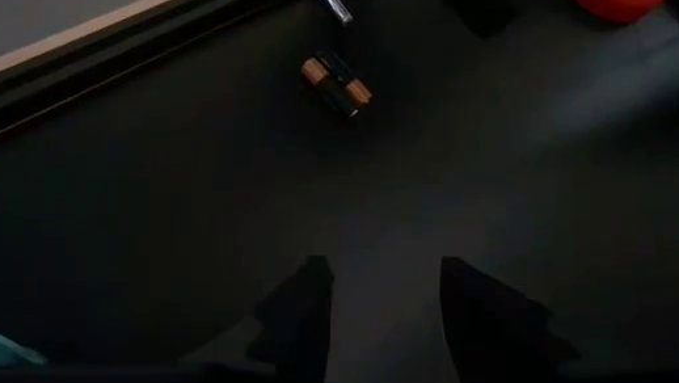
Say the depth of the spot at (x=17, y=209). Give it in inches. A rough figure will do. Its depth is about 9in.
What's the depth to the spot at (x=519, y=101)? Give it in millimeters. Roughly 362mm from the viewpoint.
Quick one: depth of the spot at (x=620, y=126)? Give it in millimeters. The camera is 391mm from the spot at (x=620, y=126).
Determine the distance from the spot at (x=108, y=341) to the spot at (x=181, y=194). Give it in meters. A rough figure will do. About 0.09m, straight-line.
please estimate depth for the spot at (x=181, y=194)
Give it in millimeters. 257mm or so.
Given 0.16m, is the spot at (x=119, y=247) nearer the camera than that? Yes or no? no
